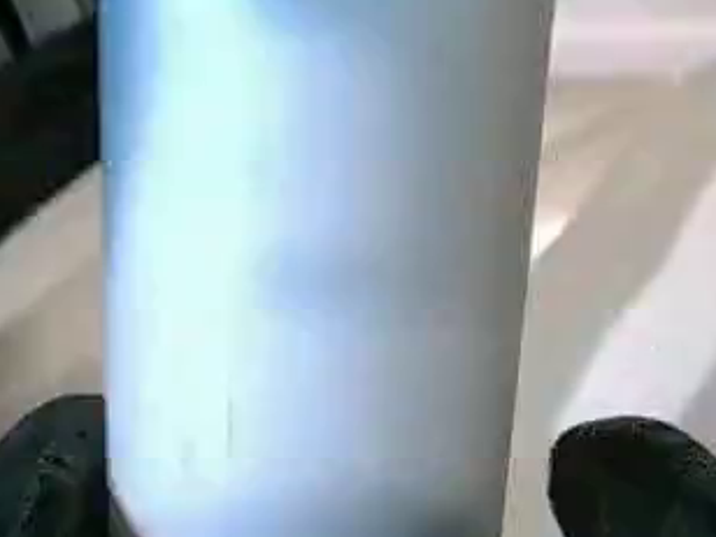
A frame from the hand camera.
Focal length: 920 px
(1) depth from camera for the leg at <317, 359>
I need it in millimetres. Roughly is fine.
Solution: 77 millimetres
(2) depth from camera for pixel <331, 19>
I need it in millimetres. Roughly is fine.
Solution: 74 millimetres
(3) depth from camera for pixel <566, 228>
I need it in millimetres. Roughly is fine.
Solution: 334 millimetres
